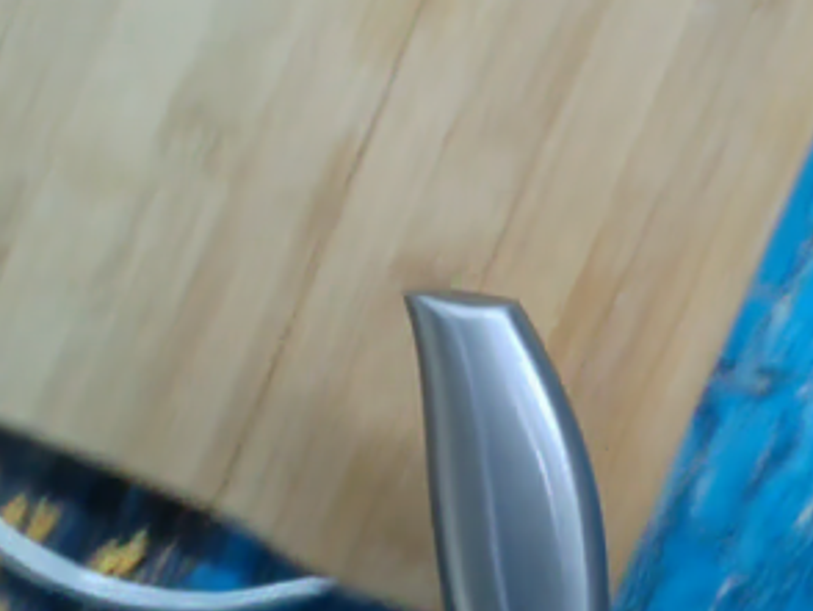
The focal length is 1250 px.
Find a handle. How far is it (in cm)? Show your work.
Location: (510, 463)
Endpoints: (437, 550), (601, 529)
Apparent size = sqrt((601 - 437)^2 + (550 - 529)^2) = 165 px
Physical size: about 2.2 cm
Depth = focal length * physical size / apparent size = 1250 * 2.2 / 165 = 16.7 cm
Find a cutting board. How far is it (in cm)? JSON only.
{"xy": [92, 158], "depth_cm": 28.2}
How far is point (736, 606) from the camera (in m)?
0.306
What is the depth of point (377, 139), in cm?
28.4
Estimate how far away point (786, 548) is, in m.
0.307
